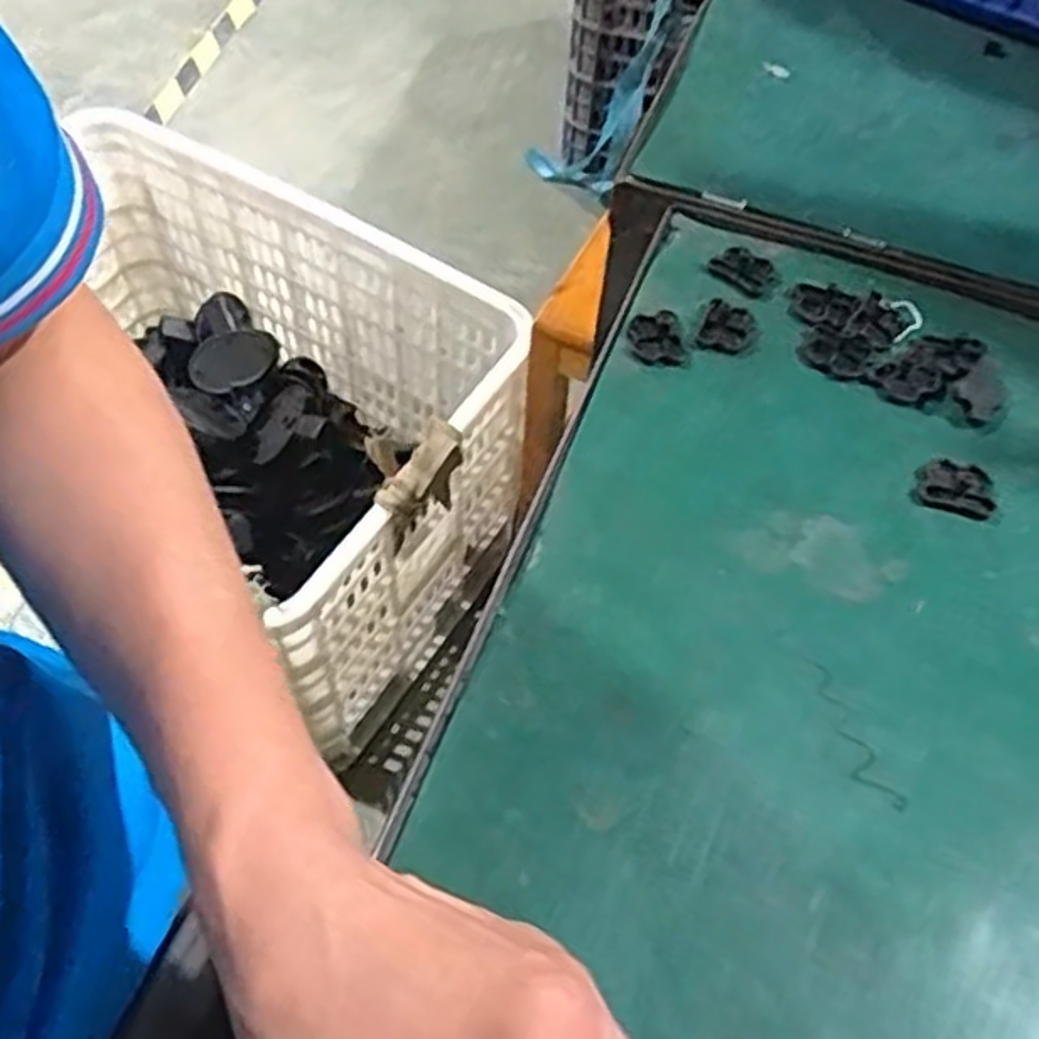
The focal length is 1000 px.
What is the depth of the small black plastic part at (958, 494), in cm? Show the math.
Edges: (913, 481), (996, 504)
Real size ≈ 3.7 cm
Size in pixels = √((996 − 913)² + (504 − 481)²) = 86 px
Distance = focal length × real size / size in pixels = 1000 × 3.7 / 86 = 43.0 cm
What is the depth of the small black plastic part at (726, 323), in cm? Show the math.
Edges: (699, 321), (757, 338)
Real size ≈ 2.9 cm
Size in pixels = √((757 − 699)² + (338 − 321)²) = 60 px
Distance = focal length × real size / size in pixels = 1000 × 2.9 / 60 = 48.3 cm
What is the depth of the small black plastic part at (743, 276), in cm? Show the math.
Edges: (712, 256), (773, 292)
Real size ≈ 3.5 cm
Size in pixels = √((773 − 712)² + (292 − 256)²) = 71 px
Distance = focal length × real size / size in pixels = 1000 × 3.5 / 71 = 49.3 cm
